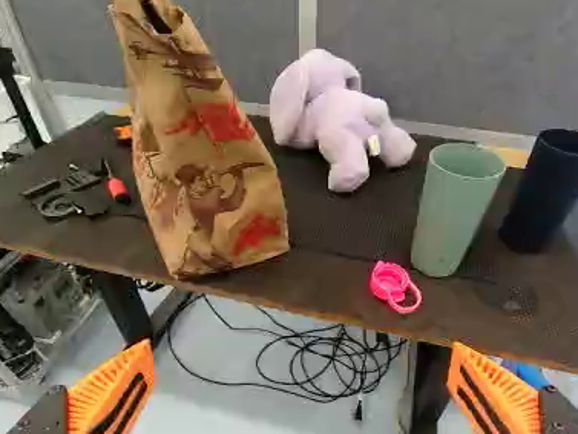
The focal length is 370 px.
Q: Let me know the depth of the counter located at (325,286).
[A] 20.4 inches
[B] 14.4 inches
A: A
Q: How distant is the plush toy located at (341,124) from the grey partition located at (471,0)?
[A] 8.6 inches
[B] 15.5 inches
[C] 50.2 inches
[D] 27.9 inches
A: B
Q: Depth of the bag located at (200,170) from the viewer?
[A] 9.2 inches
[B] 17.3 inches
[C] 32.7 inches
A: B
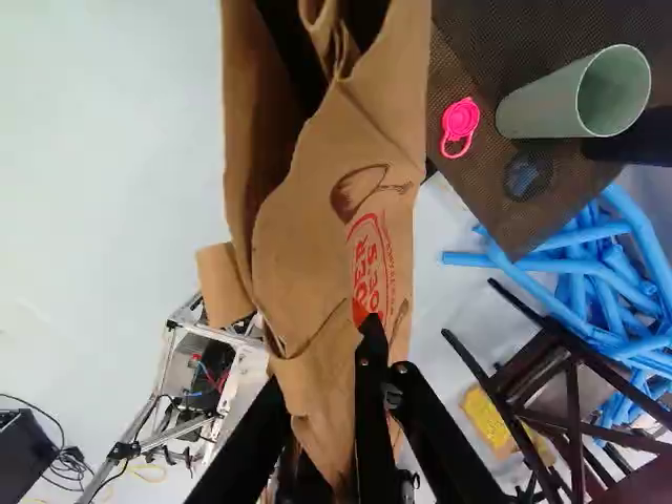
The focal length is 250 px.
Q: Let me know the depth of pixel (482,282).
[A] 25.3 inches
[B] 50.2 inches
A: B
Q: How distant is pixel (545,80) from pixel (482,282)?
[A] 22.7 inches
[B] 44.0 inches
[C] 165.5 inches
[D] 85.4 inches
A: B
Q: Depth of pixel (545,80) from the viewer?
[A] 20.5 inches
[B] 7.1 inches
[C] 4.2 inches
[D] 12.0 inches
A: D
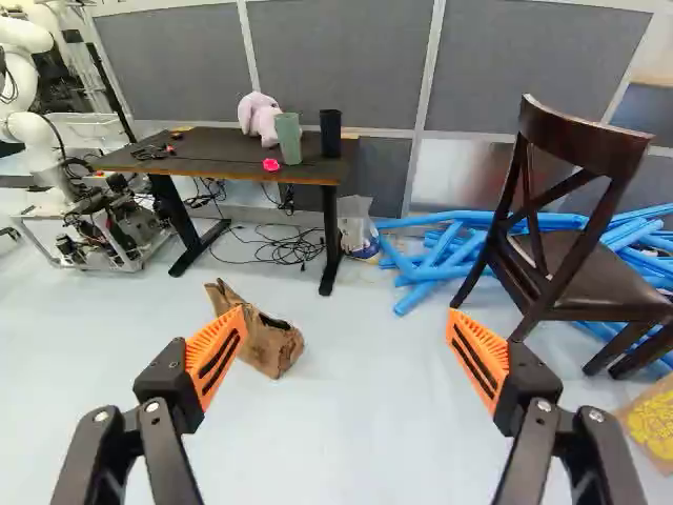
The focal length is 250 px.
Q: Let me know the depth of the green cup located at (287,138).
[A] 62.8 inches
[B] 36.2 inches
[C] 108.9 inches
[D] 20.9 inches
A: B
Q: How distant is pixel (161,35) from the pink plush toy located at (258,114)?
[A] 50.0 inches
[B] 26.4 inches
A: B
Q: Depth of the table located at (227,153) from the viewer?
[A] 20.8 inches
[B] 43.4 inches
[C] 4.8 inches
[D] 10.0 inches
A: B
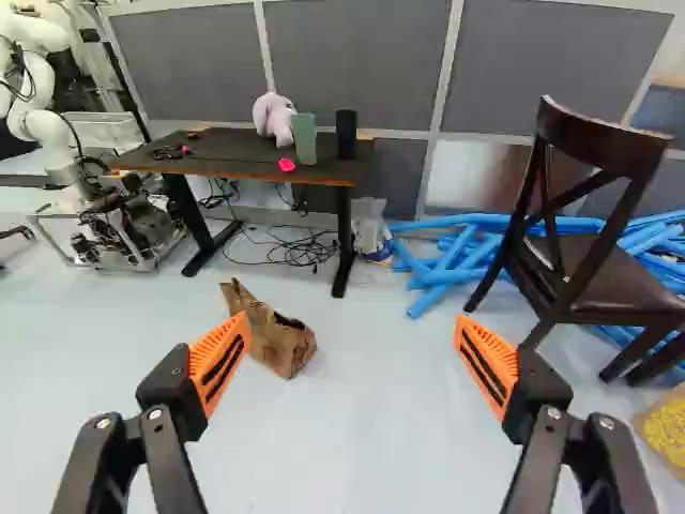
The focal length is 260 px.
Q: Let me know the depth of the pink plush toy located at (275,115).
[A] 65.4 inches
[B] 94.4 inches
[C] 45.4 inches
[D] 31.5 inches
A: C
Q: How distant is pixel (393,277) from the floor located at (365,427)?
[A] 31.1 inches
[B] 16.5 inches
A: A
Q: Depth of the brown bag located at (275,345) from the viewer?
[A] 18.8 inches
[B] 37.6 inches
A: B
